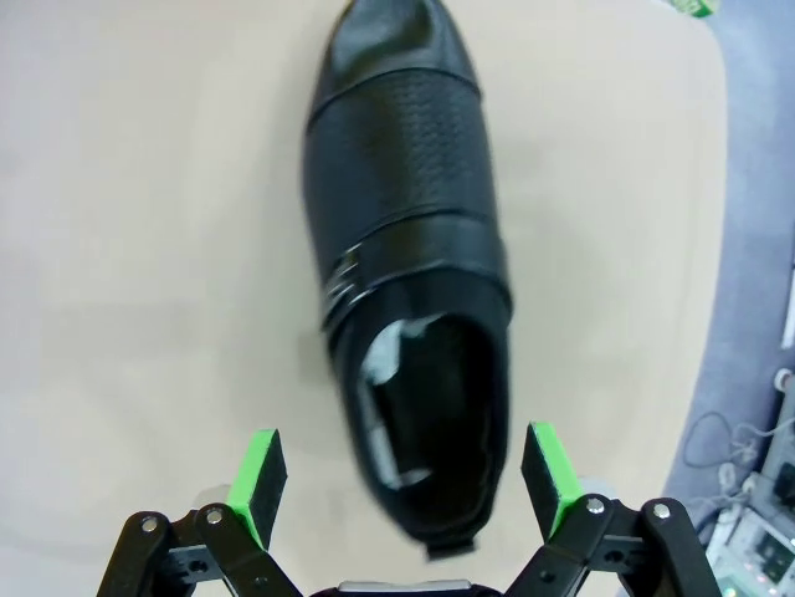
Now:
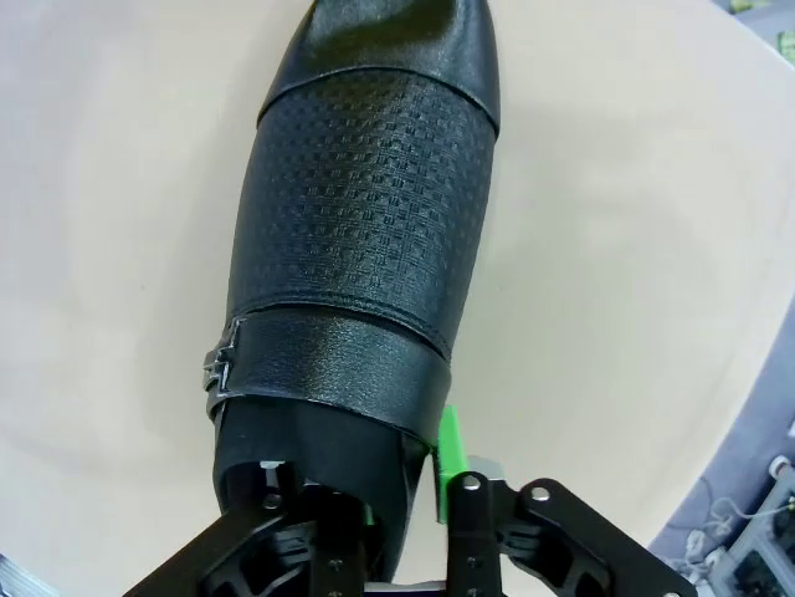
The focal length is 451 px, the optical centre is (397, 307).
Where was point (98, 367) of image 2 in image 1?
[181, 387]
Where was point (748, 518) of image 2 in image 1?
[769, 434]
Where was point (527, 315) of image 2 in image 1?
[531, 239]
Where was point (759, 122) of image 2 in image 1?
[655, 58]
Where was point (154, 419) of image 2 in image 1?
[244, 420]
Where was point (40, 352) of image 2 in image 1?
[115, 394]
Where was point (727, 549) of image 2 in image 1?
[759, 471]
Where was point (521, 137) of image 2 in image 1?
[491, 112]
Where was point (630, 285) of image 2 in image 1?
[597, 199]
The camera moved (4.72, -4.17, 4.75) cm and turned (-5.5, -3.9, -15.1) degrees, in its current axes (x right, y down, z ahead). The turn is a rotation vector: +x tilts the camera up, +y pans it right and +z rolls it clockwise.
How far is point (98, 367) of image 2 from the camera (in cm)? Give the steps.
Same point in image 1: (181, 387)
Lens distortion: too large to triangulate
Depth ~ 20.8 cm
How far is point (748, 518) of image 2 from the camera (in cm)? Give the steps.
Same point in image 1: (769, 434)
Lens distortion: too large to triangulate
Depth ~ 133.7 cm
